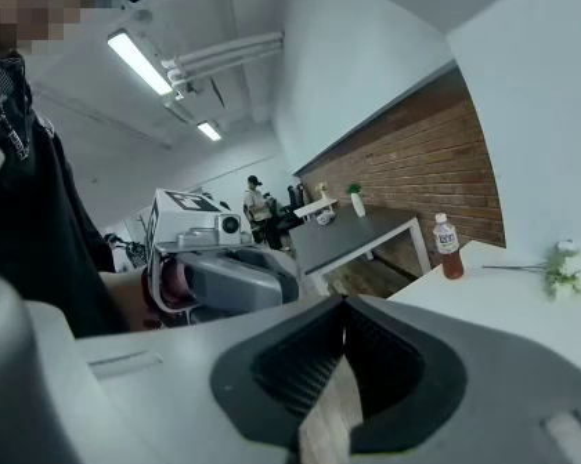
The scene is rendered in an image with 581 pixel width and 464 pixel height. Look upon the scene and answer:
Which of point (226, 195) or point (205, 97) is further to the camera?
point (226, 195)

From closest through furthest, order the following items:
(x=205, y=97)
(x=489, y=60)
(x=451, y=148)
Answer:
1. (x=489, y=60)
2. (x=451, y=148)
3. (x=205, y=97)

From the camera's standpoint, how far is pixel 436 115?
2.197 feet

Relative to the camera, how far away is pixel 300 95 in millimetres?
1984

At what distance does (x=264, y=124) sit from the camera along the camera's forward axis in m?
4.642

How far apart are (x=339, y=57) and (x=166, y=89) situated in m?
2.289

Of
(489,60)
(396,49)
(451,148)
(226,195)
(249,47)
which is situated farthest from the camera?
(226,195)

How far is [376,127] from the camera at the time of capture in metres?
1.176

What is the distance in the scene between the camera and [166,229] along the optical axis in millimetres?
203

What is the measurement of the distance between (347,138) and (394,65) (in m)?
1.073

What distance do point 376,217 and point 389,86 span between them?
950mm

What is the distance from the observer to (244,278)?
0.470 feet

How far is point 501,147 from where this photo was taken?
336mm

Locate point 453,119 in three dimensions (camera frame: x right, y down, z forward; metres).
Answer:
(0.647, -0.453, 0.597)

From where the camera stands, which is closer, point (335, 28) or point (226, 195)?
point (335, 28)

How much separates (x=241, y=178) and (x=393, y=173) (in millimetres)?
4185

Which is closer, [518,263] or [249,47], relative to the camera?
[518,263]

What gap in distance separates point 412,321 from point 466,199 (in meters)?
1.003

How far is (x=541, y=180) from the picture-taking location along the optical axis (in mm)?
260

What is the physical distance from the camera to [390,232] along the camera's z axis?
3.739 ft

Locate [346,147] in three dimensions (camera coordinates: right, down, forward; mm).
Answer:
(498, -790, 1782)

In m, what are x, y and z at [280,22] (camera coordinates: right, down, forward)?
(-0.272, -2.214, 1.638)

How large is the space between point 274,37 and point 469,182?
2.440m
